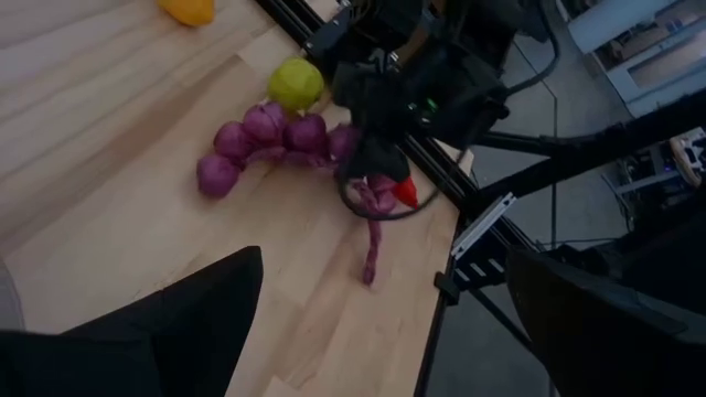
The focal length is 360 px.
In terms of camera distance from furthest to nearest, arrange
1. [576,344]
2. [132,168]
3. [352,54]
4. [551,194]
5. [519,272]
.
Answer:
[551,194], [352,54], [132,168], [519,272], [576,344]

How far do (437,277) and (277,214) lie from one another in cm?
30.1

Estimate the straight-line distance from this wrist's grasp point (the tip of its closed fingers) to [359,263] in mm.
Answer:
404

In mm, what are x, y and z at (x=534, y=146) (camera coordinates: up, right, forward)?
(90, 289, 573)

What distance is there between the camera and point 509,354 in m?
2.168

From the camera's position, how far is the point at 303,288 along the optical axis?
439 mm

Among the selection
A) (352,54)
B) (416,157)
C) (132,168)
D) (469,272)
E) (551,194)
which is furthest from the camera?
(551,194)

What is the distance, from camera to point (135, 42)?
16.18 inches

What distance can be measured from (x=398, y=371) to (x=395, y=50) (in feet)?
1.445

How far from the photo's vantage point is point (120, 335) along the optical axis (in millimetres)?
55

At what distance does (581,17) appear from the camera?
5065mm

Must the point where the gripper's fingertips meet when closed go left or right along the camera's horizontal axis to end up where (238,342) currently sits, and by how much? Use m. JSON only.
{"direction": "left", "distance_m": 0.040}

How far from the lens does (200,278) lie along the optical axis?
0.080 meters

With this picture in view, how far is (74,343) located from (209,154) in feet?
1.253

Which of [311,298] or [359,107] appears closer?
[359,107]

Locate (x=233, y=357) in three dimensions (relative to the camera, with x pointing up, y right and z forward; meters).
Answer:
(-0.038, -0.030, 0.087)

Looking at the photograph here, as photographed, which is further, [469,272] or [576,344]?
[469,272]

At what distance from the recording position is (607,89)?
18.600ft

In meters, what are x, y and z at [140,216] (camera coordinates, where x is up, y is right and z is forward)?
(-0.015, -0.213, 0.352)

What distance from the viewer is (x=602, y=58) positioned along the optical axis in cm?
554.6

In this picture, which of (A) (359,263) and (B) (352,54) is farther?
(B) (352,54)

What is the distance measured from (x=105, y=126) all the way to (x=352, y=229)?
1.051 feet

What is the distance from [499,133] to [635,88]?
21.842ft

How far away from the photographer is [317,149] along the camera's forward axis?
1.420ft

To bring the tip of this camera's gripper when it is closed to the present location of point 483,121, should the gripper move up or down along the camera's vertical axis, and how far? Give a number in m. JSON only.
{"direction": "up", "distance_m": 0.098}

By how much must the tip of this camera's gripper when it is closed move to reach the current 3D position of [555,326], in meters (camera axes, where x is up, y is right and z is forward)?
(-0.011, 0.038, -0.025)

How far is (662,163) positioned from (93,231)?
6.360 meters
